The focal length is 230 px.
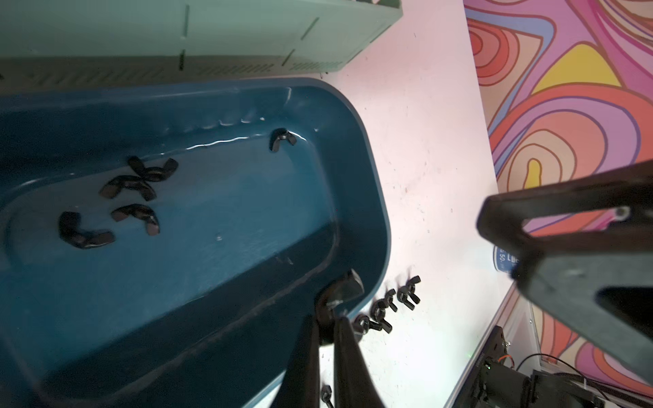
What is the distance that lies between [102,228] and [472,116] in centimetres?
55.3

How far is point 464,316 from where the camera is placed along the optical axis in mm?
399

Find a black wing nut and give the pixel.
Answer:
(340, 289)

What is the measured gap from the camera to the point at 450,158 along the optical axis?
0.393 m

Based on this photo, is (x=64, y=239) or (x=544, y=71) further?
(x=544, y=71)

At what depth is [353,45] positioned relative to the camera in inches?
8.17

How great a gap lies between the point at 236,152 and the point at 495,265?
0.542 meters

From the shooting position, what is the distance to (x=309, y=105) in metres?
0.187

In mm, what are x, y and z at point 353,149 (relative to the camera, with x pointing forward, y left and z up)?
(202, -23, 43)

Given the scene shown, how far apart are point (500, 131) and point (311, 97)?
1.814 feet

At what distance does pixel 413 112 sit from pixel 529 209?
0.270 metres

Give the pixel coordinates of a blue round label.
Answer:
(504, 257)

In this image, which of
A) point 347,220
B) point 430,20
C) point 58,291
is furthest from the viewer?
point 430,20

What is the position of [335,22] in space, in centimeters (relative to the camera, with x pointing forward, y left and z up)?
(16.2, -0.6, 11.9)

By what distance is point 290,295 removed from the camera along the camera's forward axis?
0.206 m

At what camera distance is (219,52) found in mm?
149

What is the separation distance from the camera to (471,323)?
412 mm

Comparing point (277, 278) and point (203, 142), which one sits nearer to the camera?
point (203, 142)

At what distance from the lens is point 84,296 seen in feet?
0.443
